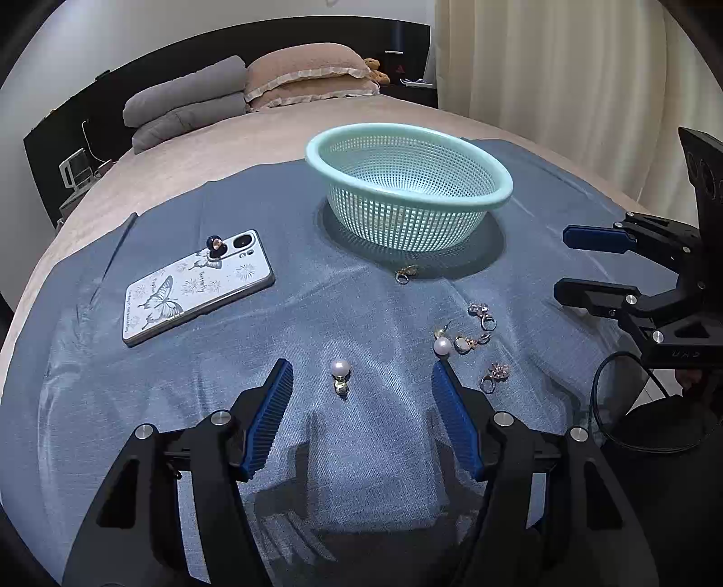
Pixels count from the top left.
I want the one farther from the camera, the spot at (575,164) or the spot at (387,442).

the spot at (575,164)

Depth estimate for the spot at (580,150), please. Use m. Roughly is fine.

0.81 meters

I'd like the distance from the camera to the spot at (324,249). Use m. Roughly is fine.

0.25 meters

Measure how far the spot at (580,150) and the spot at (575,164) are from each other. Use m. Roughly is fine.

0.50 meters

